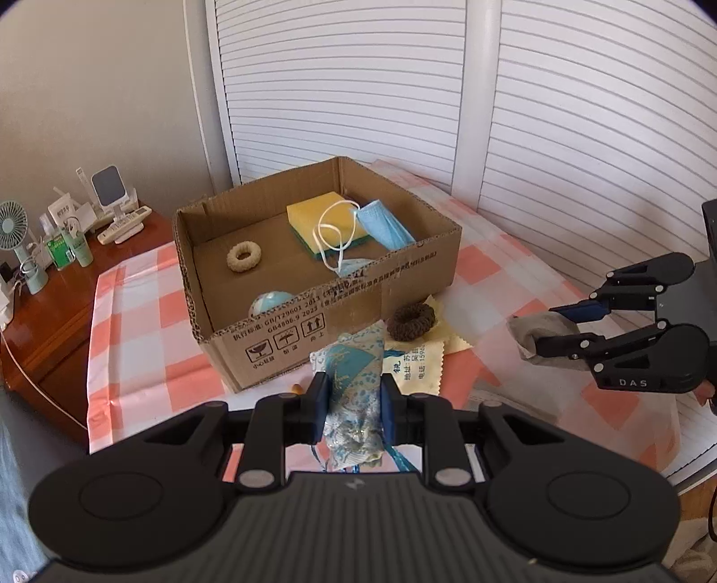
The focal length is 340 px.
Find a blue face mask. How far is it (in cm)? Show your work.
Location: (377, 219)
Edges: (373, 237), (395, 217)
Span in the image = √((395 - 373)² + (237 - 217)²) = 30 px
True span ≈ 2.7 cm
Distance = focal length · true span / span in the image = 340 · 2.7 / 30 = 30.6 cm
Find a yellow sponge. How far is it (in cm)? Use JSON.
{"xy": [304, 213], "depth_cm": 38.9}
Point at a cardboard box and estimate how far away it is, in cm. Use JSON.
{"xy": [247, 351], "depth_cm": 24.5}
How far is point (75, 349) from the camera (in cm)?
42.9
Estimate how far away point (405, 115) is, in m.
0.527
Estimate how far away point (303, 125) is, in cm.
69.1
